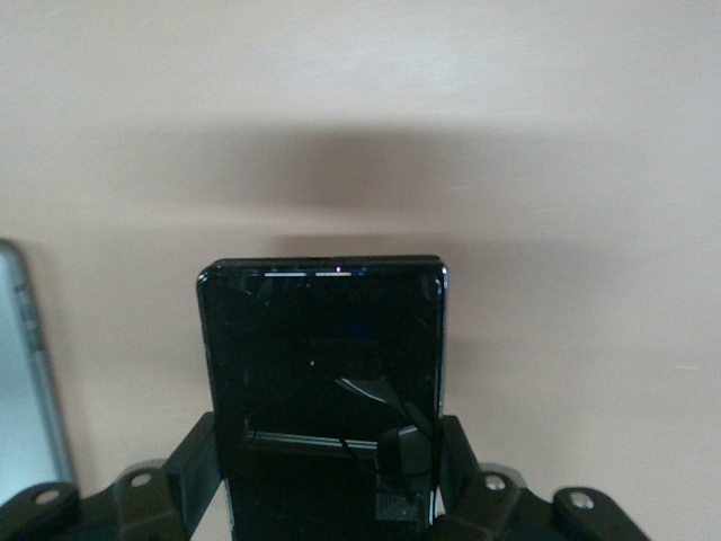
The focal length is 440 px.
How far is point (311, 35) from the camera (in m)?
0.16
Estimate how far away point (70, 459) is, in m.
0.23
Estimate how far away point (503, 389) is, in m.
0.20
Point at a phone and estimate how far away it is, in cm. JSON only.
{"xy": [323, 346], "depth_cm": 12.6}
